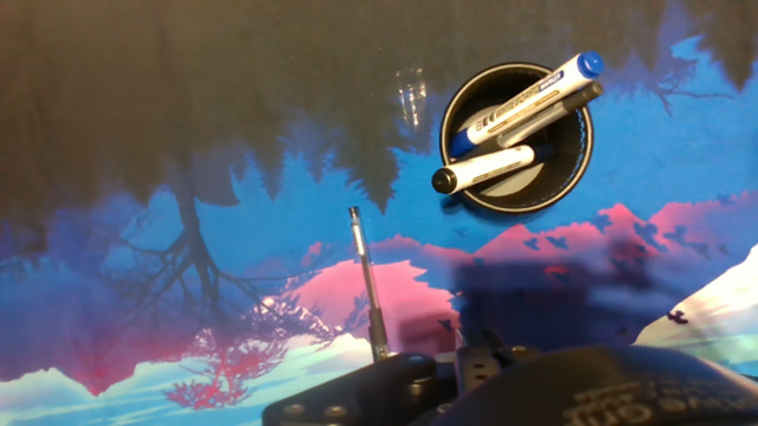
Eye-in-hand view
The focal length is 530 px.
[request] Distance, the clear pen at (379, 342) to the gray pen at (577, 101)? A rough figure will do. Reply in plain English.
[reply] The straight-line distance between the clear pen at (379, 342) and the gray pen at (577, 101) is 24 cm.
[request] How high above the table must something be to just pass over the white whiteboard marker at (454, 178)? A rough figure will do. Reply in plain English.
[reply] Measured up from the table, the highest point of the white whiteboard marker at (454, 178) is at 13 cm.
